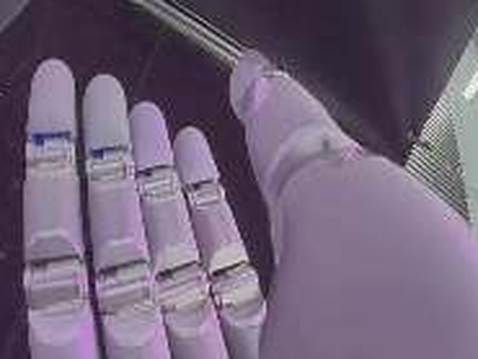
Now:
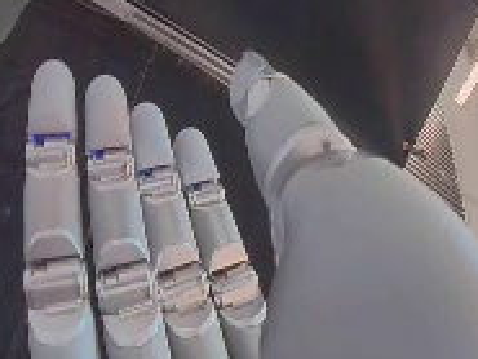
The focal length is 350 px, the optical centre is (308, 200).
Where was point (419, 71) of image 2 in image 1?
[426, 62]
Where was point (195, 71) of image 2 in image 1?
[204, 55]
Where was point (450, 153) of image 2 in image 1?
[456, 147]
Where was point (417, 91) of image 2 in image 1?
[423, 83]
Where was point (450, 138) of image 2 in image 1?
[456, 132]
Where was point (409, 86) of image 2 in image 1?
[415, 77]
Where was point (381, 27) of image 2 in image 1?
[388, 17]
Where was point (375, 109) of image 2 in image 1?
[381, 99]
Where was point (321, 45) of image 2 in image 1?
[329, 33]
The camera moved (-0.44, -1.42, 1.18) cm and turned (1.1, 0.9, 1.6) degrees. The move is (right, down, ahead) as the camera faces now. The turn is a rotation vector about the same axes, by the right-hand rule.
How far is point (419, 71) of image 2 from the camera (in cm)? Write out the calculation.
Match in image 1: (426, 62)
Lens distortion: too large to triangulate
Estimated depth ≈ 112.7 cm
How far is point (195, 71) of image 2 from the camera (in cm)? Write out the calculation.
Match in image 1: (204, 55)
Lens distortion: too large to triangulate
Estimated depth ≈ 89.5 cm
